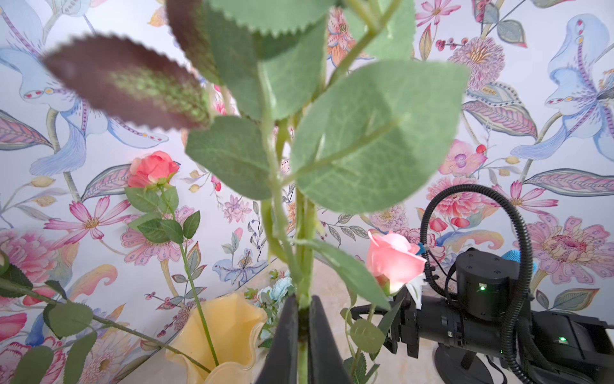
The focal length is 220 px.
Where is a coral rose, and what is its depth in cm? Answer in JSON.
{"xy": [152, 167], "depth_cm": 39.3}
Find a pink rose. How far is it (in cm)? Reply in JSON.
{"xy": [395, 257], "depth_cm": 20.4}
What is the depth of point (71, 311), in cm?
23.5
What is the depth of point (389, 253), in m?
0.207
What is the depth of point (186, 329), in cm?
35.0
